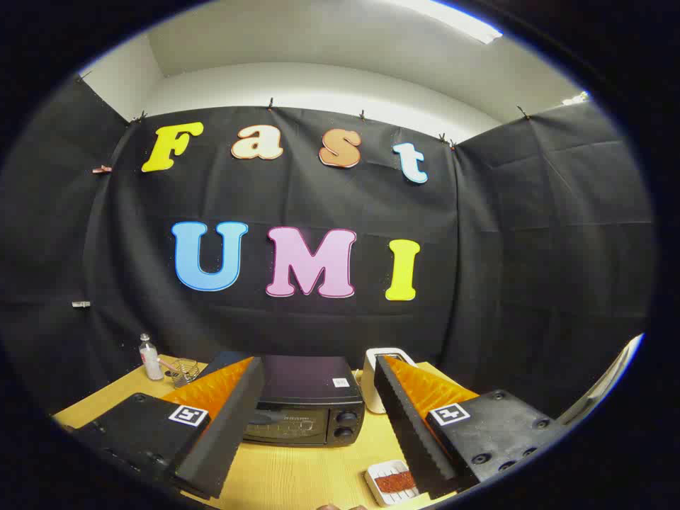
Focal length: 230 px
Depth reading at the surface at <168, 297>? Measure in millimeters. Answer in JSON. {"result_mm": 731}
What's the camera depth reading for the surface at <241, 326>? Measure in millimeters. Answer in JSON. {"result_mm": 810}
Can you tell me which is farther away, the surface at <426, 275> or the surface at <195, 211>? Answer in JSON. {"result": "surface at <426, 275>"}
Who's farther from the camera here, the surface at <396, 96> or the surface at <271, 174>? Answer in JSON. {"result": "surface at <396, 96>"}
